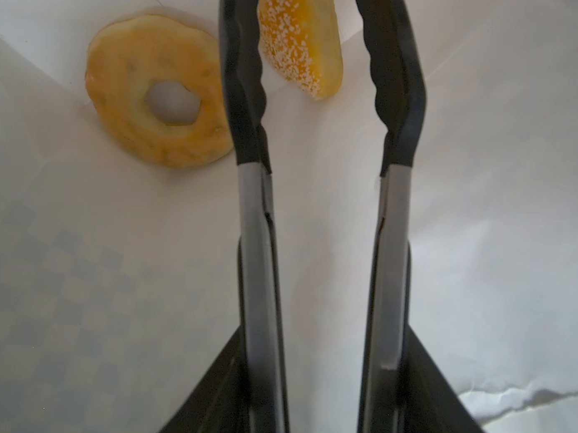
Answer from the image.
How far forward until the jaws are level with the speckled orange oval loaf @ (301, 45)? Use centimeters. 12.5
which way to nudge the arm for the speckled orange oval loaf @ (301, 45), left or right left
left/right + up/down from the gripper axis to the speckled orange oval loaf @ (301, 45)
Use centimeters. 1.0 to the left; 8.0 up
